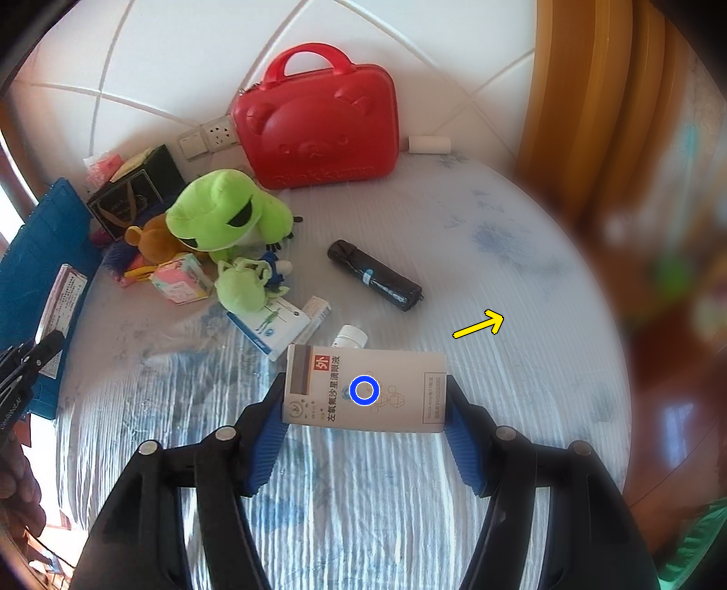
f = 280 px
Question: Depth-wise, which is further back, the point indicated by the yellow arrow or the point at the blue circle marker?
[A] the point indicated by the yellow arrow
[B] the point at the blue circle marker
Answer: [A]

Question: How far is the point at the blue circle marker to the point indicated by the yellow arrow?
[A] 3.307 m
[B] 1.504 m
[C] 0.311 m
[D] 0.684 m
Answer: [C]

